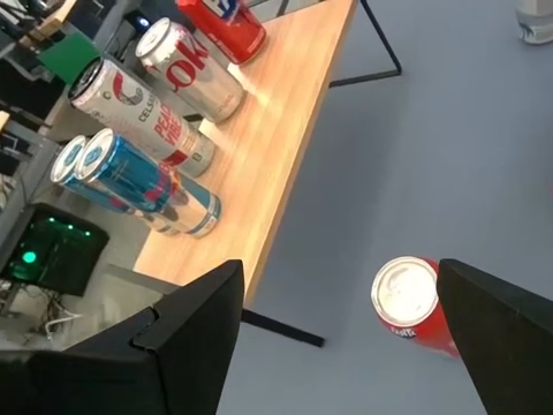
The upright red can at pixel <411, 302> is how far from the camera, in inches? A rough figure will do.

Approximately 10 inches

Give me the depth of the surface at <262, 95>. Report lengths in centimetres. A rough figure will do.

Approximately 41 centimetres

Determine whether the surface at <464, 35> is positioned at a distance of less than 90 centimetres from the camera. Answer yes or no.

Yes

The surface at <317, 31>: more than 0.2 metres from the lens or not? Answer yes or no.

Yes

